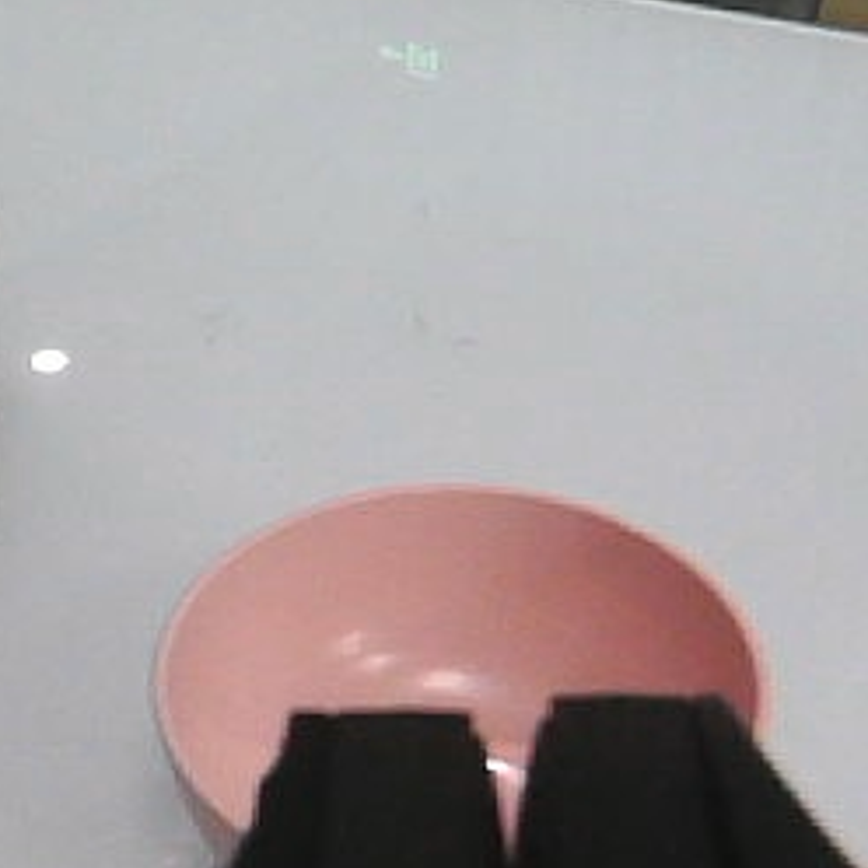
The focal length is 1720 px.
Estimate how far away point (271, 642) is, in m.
0.404
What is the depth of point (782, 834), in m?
0.096
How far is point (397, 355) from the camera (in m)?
0.606
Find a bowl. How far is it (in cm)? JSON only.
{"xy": [484, 600], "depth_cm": 44.1}
